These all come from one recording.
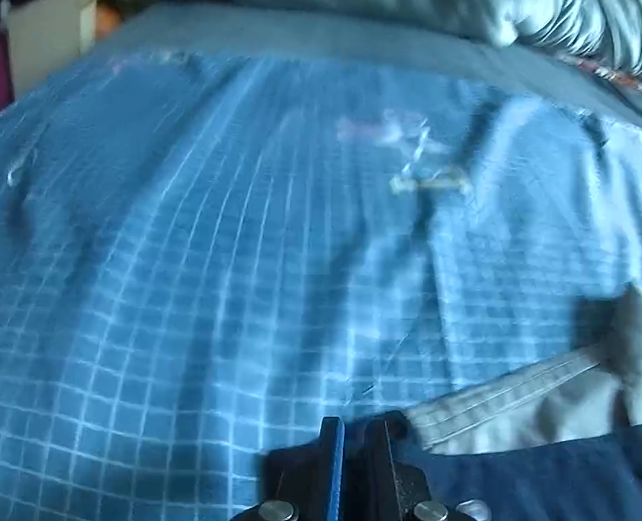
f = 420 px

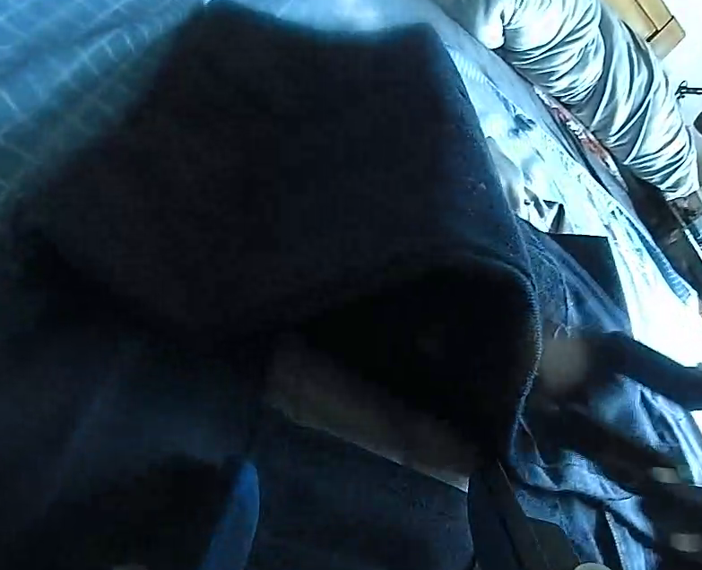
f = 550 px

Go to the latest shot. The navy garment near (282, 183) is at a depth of 160 mm.
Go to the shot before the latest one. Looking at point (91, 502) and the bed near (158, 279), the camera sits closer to point (91, 502).
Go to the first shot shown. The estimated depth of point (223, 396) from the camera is 163 mm.
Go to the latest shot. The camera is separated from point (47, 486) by 86 mm.
